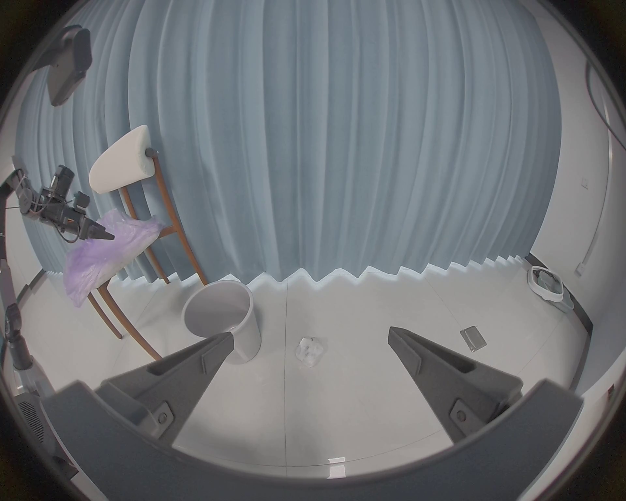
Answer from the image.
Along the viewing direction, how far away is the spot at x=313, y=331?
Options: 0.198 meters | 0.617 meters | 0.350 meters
0.617 meters
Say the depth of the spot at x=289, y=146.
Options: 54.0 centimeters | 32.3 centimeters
54.0 centimeters
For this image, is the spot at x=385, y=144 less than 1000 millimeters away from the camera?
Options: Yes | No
Yes
